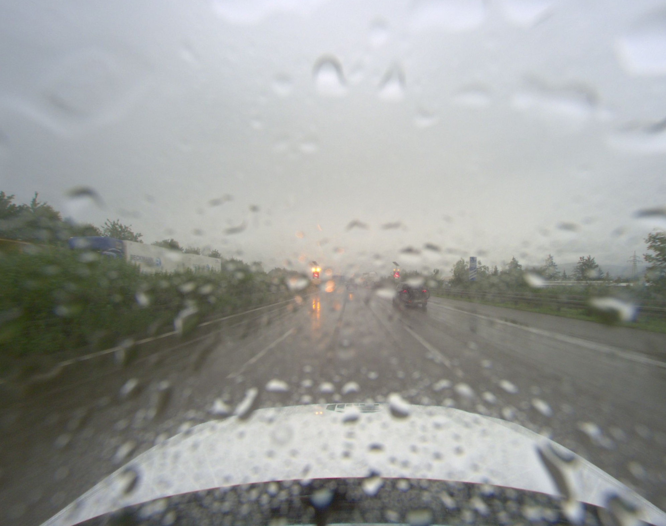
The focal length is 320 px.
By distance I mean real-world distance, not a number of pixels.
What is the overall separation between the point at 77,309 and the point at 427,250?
27.0 meters

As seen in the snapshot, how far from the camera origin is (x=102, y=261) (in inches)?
479

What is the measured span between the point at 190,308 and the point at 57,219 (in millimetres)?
29830

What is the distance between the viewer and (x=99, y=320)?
28.3 ft

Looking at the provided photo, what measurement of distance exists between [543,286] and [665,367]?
68.9 feet

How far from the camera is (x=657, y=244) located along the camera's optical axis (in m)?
16.8

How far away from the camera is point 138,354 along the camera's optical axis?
10.1m

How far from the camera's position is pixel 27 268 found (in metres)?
7.23

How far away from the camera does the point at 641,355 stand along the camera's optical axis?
6045mm

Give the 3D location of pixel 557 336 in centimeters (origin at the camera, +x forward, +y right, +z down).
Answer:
(857, 623, 202)

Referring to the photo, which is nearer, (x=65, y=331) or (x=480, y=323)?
(x=65, y=331)

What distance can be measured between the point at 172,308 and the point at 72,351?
4283 mm

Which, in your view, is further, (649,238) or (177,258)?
(177,258)

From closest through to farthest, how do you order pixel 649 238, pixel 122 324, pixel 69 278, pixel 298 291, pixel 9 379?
pixel 9 379, pixel 69 278, pixel 122 324, pixel 649 238, pixel 298 291

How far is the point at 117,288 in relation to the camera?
387 inches

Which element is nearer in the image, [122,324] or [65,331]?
[65,331]

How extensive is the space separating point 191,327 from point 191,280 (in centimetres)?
278

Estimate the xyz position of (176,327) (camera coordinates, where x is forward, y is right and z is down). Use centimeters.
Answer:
(1201, -567, 235)

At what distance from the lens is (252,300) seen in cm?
2128

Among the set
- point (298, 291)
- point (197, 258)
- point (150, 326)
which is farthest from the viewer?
point (298, 291)

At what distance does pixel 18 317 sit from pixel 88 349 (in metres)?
1.69

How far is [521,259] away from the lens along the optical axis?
27.5 metres

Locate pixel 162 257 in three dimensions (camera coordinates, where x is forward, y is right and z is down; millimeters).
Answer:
(27698, -14003, -337)
